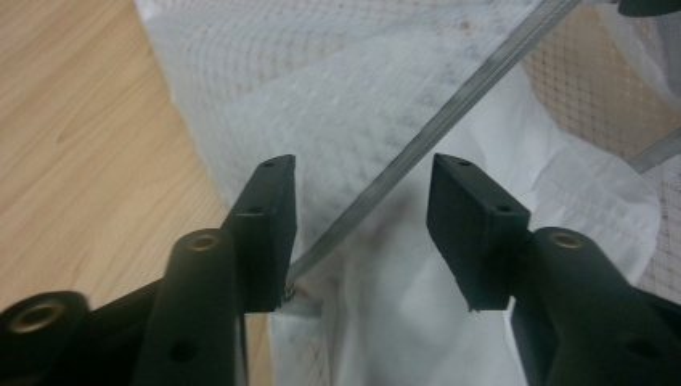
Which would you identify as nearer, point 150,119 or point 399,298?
point 399,298

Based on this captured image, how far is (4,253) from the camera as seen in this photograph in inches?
7.13

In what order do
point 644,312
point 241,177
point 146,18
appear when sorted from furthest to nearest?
point 146,18 > point 241,177 > point 644,312

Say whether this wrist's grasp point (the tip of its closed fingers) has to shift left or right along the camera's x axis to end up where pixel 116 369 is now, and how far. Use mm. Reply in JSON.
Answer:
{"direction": "left", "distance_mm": 41}

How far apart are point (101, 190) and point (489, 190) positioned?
0.20 m

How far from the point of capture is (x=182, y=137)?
20.8cm

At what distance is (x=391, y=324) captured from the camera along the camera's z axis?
167 millimetres

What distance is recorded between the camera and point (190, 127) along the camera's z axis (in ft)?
0.69

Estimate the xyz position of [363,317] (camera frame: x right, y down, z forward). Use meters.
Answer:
(0.011, 0.062, 0.173)

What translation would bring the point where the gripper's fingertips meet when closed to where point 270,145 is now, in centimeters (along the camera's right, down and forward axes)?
(-4.2, -2.0, 7.6)

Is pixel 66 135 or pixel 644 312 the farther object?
pixel 66 135

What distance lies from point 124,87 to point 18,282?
123 millimetres

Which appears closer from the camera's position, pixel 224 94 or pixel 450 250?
pixel 450 250

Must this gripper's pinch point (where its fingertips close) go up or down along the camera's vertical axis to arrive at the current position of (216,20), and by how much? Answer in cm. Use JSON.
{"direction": "up", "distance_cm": 11.0}

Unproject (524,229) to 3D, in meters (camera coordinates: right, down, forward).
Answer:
(0.039, 0.008, 0.074)

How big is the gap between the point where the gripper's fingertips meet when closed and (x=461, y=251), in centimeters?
3.9

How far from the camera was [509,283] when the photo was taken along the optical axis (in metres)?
0.07

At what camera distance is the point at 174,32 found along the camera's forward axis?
23.1cm

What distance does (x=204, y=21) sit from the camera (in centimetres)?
23.0

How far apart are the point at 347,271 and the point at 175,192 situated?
106 millimetres

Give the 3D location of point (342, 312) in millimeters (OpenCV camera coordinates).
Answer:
(1, 61, 177)

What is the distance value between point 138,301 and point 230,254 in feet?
0.06

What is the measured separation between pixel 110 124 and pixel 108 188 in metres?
0.04

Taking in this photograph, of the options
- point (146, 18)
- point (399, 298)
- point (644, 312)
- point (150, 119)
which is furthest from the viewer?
point (146, 18)

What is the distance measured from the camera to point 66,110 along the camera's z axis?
21.2cm

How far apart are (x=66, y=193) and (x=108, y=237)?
38 millimetres

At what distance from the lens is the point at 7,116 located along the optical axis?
20.9 centimetres
